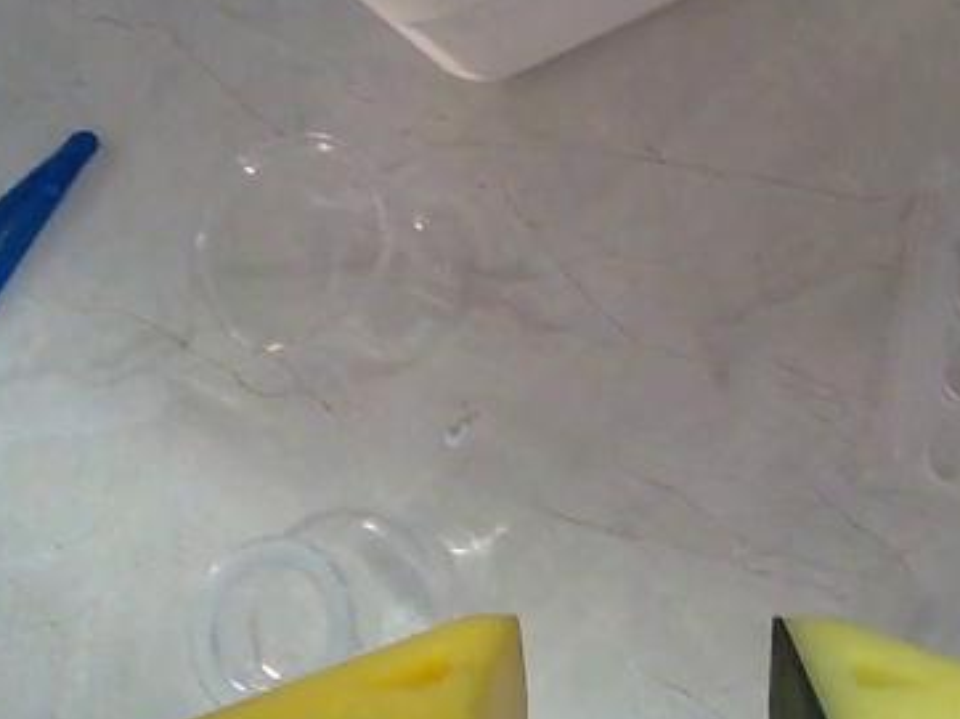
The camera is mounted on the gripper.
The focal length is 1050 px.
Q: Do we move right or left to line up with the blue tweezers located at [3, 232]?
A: left
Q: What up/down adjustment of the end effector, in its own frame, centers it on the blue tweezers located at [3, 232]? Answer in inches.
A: down by 2.2
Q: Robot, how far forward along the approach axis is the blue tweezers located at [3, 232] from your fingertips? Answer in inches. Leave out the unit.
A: 8.7
